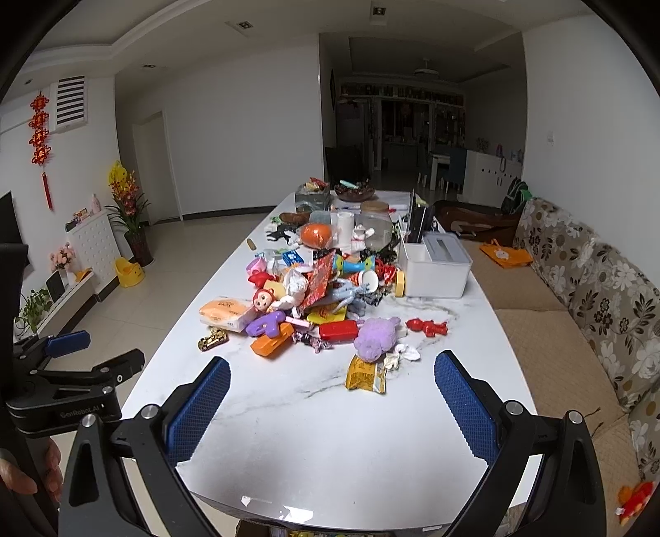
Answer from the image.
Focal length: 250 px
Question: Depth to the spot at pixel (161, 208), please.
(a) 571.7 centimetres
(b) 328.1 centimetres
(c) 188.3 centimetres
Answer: (b) 328.1 centimetres

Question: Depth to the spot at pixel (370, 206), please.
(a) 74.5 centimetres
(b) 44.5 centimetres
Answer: (a) 74.5 centimetres

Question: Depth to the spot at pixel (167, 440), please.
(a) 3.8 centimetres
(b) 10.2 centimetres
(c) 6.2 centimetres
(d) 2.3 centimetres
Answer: (c) 6.2 centimetres

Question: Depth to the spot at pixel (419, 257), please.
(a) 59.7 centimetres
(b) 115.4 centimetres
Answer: (a) 59.7 centimetres

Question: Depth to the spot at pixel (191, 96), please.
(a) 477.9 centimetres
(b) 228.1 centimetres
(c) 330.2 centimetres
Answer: (b) 228.1 centimetres

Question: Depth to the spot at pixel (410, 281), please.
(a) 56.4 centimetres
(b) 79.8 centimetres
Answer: (a) 56.4 centimetres

